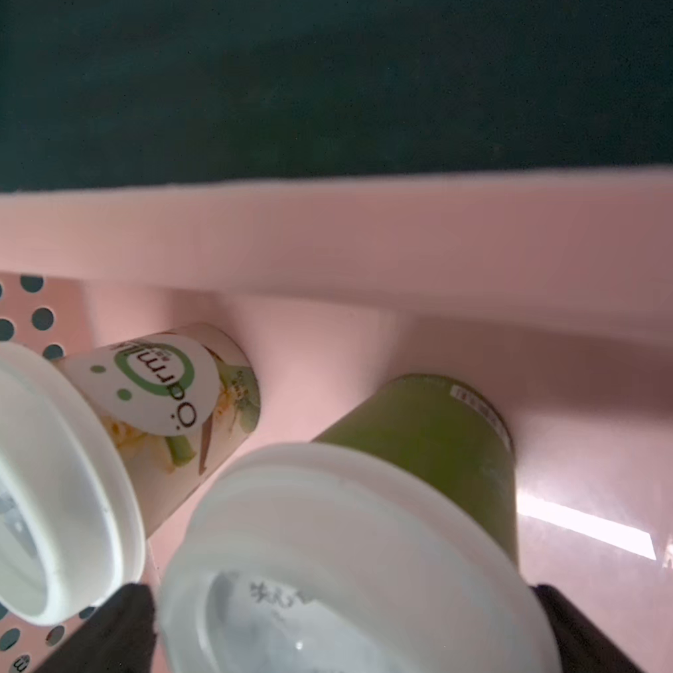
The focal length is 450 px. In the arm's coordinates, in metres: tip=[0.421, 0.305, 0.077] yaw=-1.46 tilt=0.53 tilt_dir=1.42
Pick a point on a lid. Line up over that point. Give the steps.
Lid: at (23, 472)
Spot straight below the gripper: (329, 614)
Error right in the image ≈ -0.062 m
Error up in the image ≈ 0.026 m
Image right, in the arm's axes = (cos(yaw), sin(yaw)) = (cos(-1.46), sin(-1.46)) = (0.111, -0.994)
Image up, in the arm's axes = (-sin(yaw), cos(yaw)) = (0.994, 0.111)
Move = error right × image right + error up × image up = -0.062 × (0.111, -0.994) + 0.026 × (0.994, 0.111) = (0.019, 0.065) m
Target = tip + move = (0.421, 0.305) + (0.019, 0.065) = (0.440, 0.370) m
Length of the move = √(0.019² + 0.065²) = 0.068 m
Lined up before moving (within 0.02 m)? 0.068 ≥ 0.02, so no
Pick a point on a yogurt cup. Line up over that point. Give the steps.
Yogurt cup: at (68, 449)
Spot straight below the gripper: (329, 614)
Error right in the image ≈ -0.056 m
Error up in the image ≈ 0.028 m
Image right, in the arm's axes = (cos(yaw), sin(yaw)) = (cos(-1.46), sin(-1.46)) = (0.111, -0.994)
Image up, in the arm's axes = (-sin(yaw), cos(yaw)) = (0.994, 0.111)
Move = error right × image right + error up × image up = -0.056 × (0.111, -0.994) + 0.028 × (0.994, 0.111) = (0.022, 0.059) m
Target = tip + move = (0.421, 0.305) + (0.022, 0.059) = (0.443, 0.364) m
Length of the move = √(0.022² + 0.059²) = 0.063 m
Lined up before moving (within 0.02 m)? 0.063 ≥ 0.02, so no
